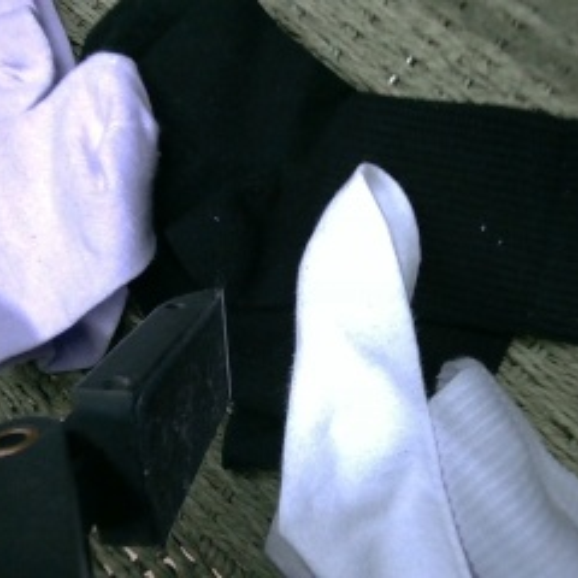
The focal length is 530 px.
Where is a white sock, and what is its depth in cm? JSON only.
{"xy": [32, 191], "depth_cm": 17.6}
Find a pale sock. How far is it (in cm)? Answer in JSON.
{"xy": [518, 497], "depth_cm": 13.5}
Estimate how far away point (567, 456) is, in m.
0.17
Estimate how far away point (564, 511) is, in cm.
14.5
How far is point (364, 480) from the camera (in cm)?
14.9
